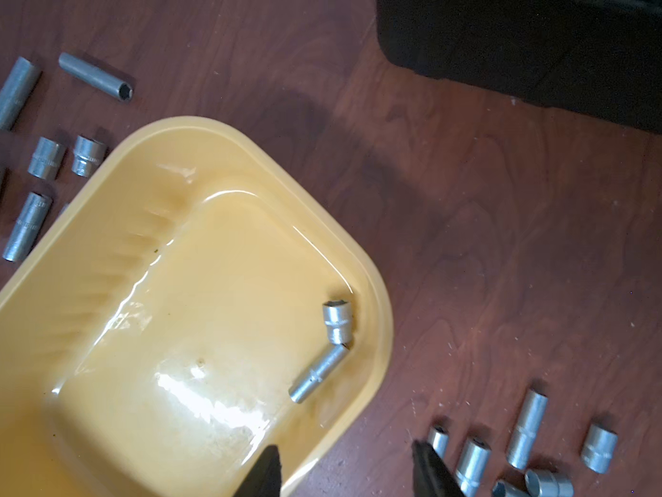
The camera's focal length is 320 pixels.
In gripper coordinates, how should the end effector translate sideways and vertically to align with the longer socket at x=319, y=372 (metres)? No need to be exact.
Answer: 0.02 metres left, then 0.05 metres down
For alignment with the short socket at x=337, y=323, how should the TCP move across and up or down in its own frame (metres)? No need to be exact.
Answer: 0.01 metres left, then 0.02 metres down
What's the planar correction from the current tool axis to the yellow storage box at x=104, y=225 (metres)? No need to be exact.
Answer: 0.14 metres left, then 0.04 metres up
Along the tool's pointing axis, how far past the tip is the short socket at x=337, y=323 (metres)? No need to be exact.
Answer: 0.10 metres
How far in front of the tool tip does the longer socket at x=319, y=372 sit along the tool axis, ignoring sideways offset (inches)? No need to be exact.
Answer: 4 inches
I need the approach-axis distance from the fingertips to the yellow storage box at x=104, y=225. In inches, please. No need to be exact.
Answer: 4 inches
